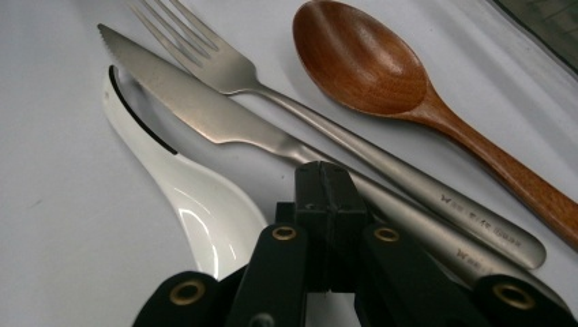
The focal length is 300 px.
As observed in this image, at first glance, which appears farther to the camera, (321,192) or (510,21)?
(510,21)

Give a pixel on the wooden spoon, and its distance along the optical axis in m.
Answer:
(361, 61), 0.123 m

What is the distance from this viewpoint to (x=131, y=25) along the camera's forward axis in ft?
0.542

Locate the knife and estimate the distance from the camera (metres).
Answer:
[190, 102], 0.139 metres

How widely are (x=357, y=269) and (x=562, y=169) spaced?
0.331ft

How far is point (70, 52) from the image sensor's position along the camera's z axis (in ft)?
0.534

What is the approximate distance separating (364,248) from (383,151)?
0.059m

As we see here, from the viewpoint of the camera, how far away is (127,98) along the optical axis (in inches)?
5.78

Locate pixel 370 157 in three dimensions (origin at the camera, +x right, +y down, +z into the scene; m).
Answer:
(0.032, -0.002, 0.117)

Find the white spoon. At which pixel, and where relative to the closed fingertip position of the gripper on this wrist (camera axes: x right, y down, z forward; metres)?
(198, 198), offset (-0.040, 0.006, -0.009)

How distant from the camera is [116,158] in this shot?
135 millimetres

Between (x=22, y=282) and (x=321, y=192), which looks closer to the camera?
(x=321, y=192)

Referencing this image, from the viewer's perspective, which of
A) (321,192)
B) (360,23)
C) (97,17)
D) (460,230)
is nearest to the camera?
(321,192)

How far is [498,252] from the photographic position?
0.101 m

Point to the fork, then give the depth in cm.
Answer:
[225, 64], 14.5 cm

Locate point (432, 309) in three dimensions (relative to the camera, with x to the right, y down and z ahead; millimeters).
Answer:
(23, 23, 47)

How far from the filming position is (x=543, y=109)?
0.123m

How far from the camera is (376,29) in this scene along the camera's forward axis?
128 mm

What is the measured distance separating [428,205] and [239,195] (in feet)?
0.228

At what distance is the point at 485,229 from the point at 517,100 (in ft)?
0.200

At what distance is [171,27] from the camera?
0.160 meters
